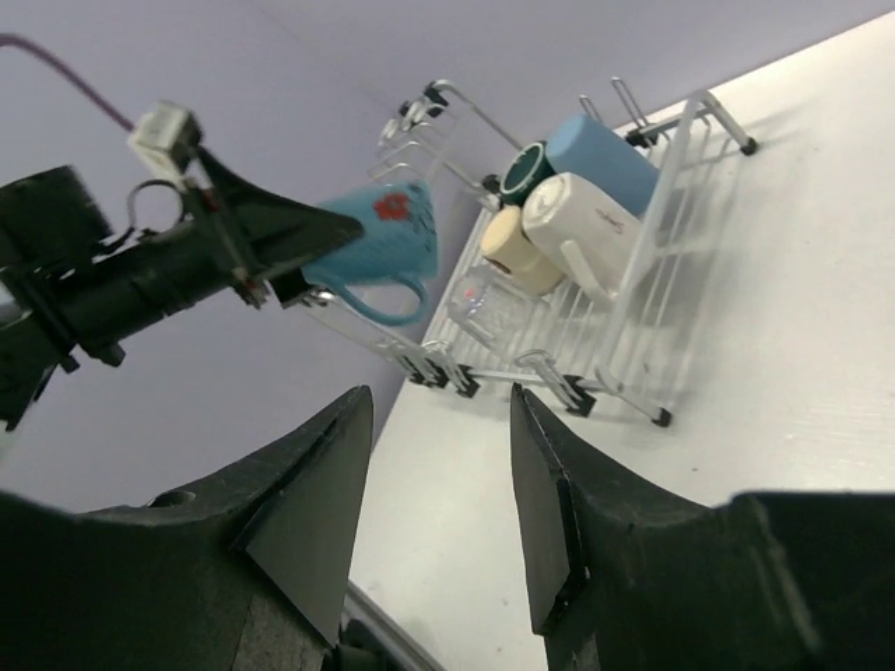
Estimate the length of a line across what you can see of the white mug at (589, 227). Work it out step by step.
Real size: about 7.5 cm
Edges: (555, 264), (615, 202)
Size in pixels = sqrt((615 - 555)^2 + (264 - 202)^2) = 86 px
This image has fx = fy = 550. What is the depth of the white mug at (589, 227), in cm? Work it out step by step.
Depth = focal length * real size / size in pixels = 550 * 7.5 / 86 = 48.0 cm
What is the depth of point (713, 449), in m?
0.426
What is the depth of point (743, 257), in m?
0.493
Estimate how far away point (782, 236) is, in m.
0.471
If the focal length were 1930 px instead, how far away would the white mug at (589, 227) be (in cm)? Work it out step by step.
Depth = focal length * real size / size in pixels = 1930 * 7.5 / 86 = 168.3 cm
